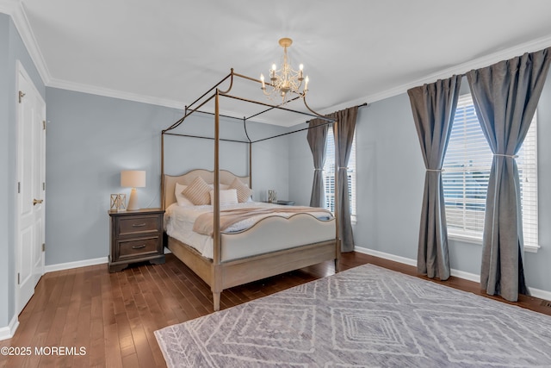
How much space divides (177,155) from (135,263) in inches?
74.1

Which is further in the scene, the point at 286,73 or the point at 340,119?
the point at 340,119

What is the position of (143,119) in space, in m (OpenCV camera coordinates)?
(-2.19, -1.07, 4.27)

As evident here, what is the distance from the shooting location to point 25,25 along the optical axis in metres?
2.32

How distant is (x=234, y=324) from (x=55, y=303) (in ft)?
6.27

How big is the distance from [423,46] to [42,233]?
5.12 meters

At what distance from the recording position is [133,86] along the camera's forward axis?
3816mm

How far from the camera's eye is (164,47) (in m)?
2.76

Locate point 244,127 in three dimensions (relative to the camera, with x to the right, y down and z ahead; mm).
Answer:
(-663, -1181, 5453)

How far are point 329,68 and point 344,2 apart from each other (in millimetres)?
1214

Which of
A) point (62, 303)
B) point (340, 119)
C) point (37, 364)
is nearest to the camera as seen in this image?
point (37, 364)

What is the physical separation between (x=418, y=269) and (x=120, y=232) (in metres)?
4.10

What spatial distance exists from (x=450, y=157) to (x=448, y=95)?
31.4 inches

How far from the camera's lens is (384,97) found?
4141 millimetres

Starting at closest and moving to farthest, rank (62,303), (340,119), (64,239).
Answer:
1. (62,303)
2. (64,239)
3. (340,119)

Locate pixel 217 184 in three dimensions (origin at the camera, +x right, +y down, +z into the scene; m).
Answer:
(-0.58, 0.01, 2.57)

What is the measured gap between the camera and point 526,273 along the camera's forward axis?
2803 millimetres

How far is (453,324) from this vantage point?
2.22m

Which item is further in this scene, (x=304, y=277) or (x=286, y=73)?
(x=304, y=277)

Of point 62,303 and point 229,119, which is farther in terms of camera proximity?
point 229,119

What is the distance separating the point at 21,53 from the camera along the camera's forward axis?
7.94 feet

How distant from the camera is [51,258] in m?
3.56

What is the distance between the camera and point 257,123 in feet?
18.8
